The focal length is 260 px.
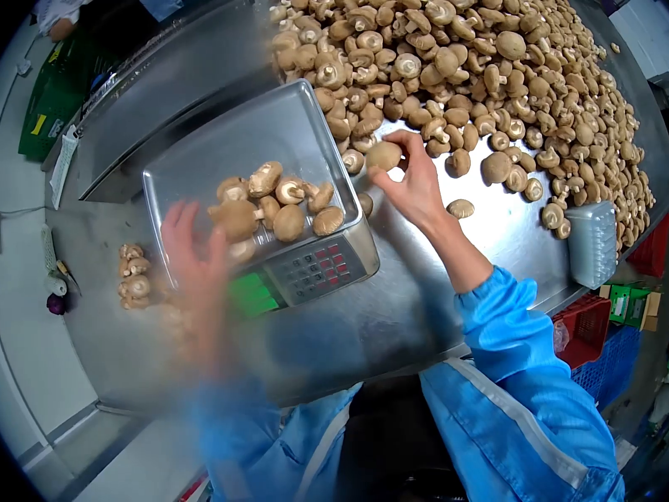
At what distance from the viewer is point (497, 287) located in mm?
263

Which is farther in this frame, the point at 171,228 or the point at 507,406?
the point at 171,228

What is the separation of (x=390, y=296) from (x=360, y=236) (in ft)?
0.45

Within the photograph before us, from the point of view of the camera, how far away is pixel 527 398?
174mm

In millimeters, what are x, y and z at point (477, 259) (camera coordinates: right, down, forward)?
(184, 12, 296)

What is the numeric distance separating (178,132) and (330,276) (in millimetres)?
368

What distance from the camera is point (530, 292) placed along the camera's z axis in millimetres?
255

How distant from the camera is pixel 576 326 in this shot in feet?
3.59

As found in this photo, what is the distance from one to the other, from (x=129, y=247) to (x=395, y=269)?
59.7cm

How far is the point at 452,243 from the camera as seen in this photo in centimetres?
29.9

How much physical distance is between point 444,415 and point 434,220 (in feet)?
0.76

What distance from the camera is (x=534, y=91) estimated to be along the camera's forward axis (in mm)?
304

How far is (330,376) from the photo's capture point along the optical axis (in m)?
0.52

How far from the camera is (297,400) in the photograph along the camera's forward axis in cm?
55.0

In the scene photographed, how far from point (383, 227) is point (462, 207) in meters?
0.14

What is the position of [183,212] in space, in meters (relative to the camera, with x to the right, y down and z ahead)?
(-0.176, -0.043, 0.261)

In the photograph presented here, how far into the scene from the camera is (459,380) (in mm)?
258

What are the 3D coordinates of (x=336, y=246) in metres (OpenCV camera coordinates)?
(0.002, -0.007, 0.394)

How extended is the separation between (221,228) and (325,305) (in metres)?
0.25

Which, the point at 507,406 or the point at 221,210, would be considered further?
the point at 221,210
